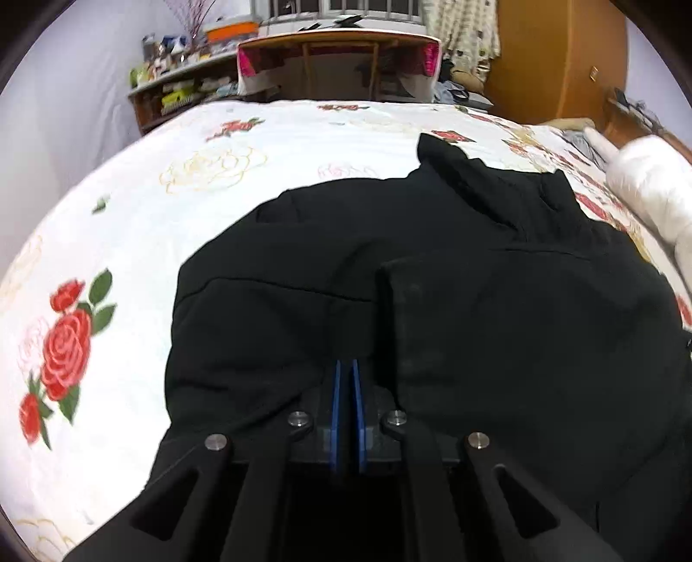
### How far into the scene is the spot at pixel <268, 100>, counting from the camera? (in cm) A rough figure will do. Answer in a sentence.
The spot at pixel <268, 100> is at a depth of 116 cm.

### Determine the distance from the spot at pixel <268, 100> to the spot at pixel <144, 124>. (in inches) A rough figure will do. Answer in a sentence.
distance from the spot at pixel <268, 100> to the spot at pixel <144, 124> is roughly 30 in

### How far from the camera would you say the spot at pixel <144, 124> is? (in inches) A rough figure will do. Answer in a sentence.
The spot at pixel <144, 124> is at a depth of 38 in.

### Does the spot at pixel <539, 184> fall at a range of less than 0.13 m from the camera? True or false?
False

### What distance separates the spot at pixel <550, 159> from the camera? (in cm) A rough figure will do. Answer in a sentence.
From the lens, the spot at pixel <550, 159> is about 50 cm away.

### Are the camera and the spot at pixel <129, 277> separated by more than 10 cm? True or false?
True

